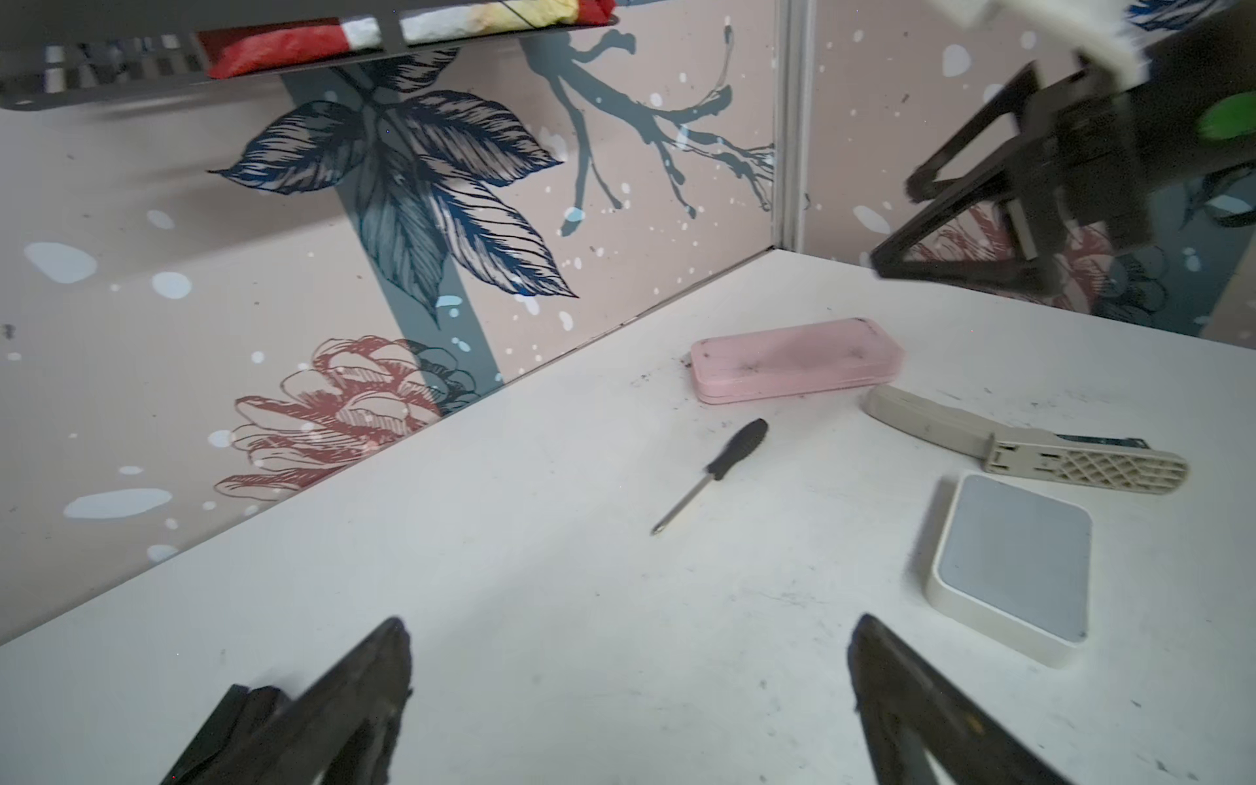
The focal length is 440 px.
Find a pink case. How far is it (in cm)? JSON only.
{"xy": [831, 355], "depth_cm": 44.0}
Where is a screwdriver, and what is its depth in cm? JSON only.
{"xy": [748, 437], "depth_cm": 39.1}
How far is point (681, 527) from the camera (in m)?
0.34
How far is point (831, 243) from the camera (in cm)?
76.7
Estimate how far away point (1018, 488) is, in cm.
29.6
